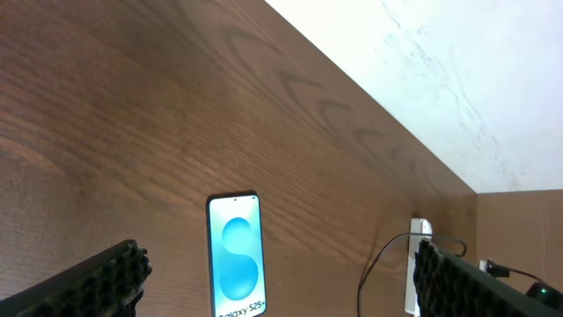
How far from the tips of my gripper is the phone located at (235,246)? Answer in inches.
Estimated at 11.1 in.
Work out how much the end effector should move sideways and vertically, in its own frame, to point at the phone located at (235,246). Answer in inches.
Shift 2.4 in left and 7.3 in down.
